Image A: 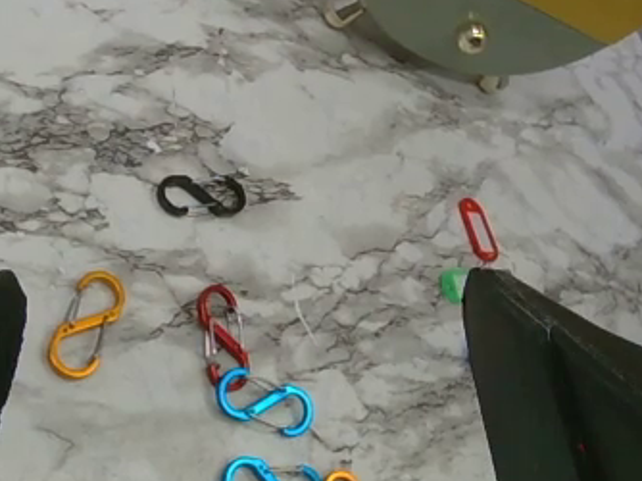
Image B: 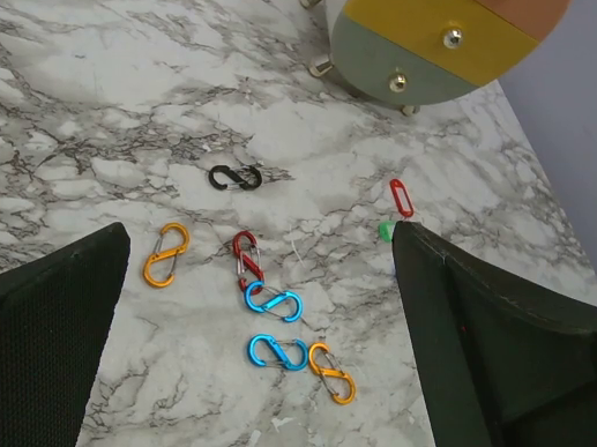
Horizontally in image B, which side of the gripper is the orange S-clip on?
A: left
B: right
A
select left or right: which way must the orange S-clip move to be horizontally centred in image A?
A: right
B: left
A
